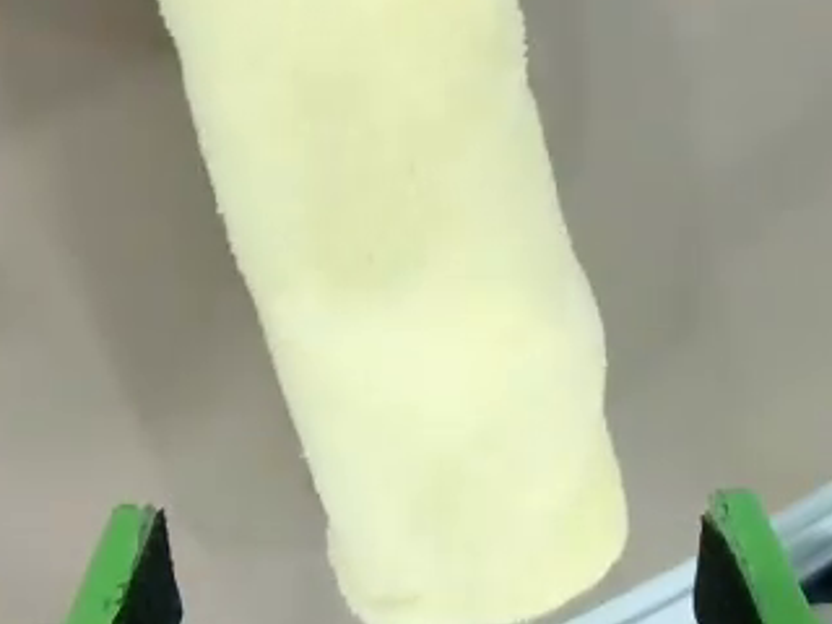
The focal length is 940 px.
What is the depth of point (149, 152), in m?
0.237
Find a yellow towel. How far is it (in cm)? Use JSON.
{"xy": [375, 219], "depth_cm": 19.1}
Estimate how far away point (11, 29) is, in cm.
22.0
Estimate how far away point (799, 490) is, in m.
0.318
